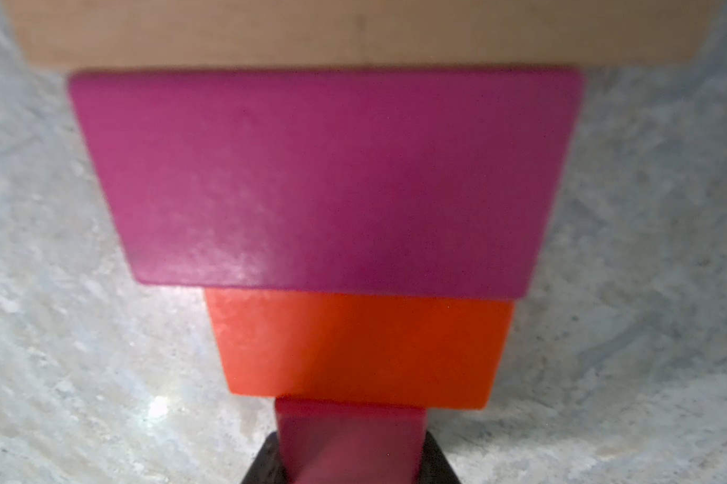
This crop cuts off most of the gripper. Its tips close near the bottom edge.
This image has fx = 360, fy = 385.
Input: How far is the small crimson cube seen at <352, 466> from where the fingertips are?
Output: 1.6 centimetres
